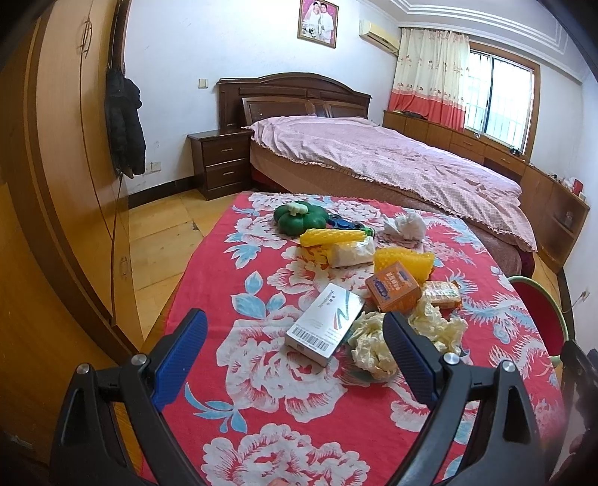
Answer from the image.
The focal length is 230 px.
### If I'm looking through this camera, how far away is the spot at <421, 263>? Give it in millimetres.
Approximately 254mm.

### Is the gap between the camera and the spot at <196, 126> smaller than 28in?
No.

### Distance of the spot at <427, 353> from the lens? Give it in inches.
Depth: 2.8in.

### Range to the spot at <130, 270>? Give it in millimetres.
It's roughly 998mm from the lens.

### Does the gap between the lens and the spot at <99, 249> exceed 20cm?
Yes.

